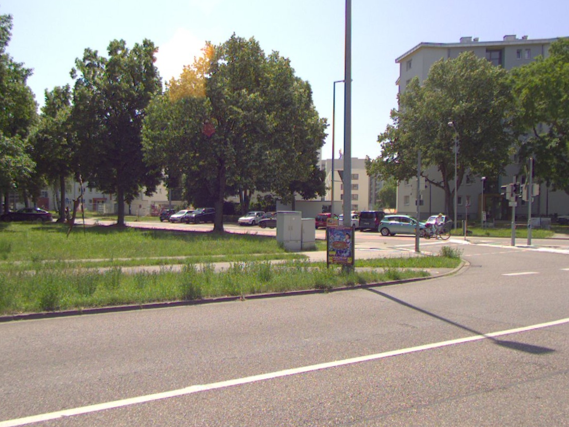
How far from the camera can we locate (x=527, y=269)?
48.9 ft

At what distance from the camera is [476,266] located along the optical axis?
52.1 feet

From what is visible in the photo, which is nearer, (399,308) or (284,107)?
(399,308)

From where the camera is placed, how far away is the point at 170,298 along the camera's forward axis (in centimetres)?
846

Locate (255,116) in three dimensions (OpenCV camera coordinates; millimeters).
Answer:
(-1661, -5062, 27736)

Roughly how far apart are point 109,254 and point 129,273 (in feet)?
25.9

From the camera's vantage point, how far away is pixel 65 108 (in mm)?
41900

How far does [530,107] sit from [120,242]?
41.6 metres

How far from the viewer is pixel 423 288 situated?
10.9 metres

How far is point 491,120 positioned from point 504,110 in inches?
63.5

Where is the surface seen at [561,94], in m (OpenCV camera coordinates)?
(22.63, -9.46, 46.29)

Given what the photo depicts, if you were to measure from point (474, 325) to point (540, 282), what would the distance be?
5730mm

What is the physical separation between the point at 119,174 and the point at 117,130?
311 centimetres

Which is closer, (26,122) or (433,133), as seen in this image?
(26,122)

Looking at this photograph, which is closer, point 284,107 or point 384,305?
point 384,305

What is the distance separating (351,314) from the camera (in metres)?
7.97

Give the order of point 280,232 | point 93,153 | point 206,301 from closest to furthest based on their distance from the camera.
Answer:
point 206,301 < point 280,232 < point 93,153

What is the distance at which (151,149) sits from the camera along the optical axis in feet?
96.7

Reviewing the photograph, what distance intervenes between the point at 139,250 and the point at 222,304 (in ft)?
33.7

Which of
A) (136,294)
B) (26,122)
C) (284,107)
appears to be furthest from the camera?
(26,122)

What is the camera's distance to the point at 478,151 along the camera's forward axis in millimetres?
53439

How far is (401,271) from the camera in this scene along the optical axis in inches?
511

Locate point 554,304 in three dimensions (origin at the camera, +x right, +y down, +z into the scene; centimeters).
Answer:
(434, 143, 910)
